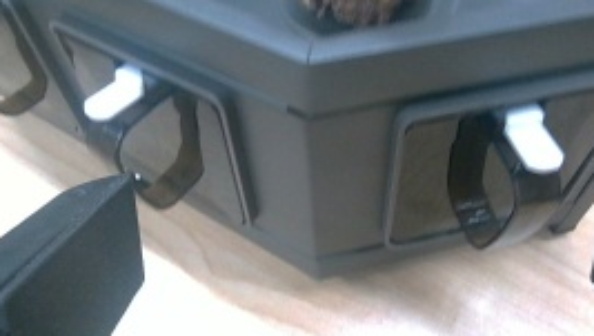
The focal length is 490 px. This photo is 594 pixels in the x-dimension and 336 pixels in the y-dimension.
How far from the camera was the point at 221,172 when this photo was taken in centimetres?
17.9

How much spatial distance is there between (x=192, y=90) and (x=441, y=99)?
0.073 metres

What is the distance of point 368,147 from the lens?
0.470 feet

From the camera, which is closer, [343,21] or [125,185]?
[125,185]

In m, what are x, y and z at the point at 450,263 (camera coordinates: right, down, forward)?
(0.073, 0.046, 0.227)

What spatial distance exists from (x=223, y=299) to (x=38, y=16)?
0.141 metres

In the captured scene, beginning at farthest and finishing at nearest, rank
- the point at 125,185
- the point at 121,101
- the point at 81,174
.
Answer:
the point at 81,174 → the point at 121,101 → the point at 125,185

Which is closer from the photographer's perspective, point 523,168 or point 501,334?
point 523,168

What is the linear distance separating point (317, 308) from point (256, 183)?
0.079m

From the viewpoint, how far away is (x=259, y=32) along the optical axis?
0.404 ft

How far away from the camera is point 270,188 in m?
0.170

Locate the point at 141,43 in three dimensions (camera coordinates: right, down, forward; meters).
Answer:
(-0.049, -0.040, 0.155)

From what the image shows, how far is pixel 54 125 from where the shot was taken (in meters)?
0.285

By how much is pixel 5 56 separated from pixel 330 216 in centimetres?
17.4

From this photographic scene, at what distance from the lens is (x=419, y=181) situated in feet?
0.518

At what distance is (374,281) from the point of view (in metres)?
0.226

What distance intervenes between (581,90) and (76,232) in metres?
0.135

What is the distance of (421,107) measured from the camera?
0.132 meters

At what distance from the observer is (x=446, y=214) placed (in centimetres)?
18.2

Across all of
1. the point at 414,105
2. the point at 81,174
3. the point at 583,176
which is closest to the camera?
the point at 414,105

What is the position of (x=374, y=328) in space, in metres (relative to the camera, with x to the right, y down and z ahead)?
(0.035, 0.071, 0.214)

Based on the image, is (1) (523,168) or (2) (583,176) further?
(2) (583,176)

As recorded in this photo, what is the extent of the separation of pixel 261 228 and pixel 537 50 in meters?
0.123
